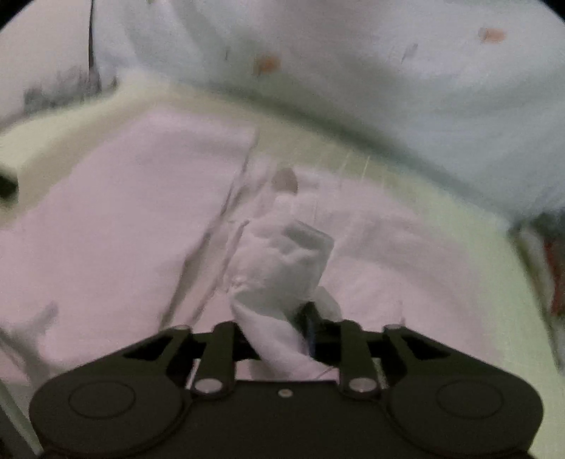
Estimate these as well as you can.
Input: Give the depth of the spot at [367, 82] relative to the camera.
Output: The spot at [367, 82] sits about 42.7 centimeters away.
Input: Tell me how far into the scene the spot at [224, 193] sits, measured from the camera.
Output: Its depth is about 26.7 centimeters.
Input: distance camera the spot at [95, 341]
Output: 14.0 centimeters from the camera.
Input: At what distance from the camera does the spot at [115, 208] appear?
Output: Approximately 22.6 centimeters.
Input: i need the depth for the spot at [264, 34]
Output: That's 43.3 centimeters.
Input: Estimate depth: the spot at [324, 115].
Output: I'd estimate 52.1 centimeters.
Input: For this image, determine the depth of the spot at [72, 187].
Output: 22.9 centimeters.
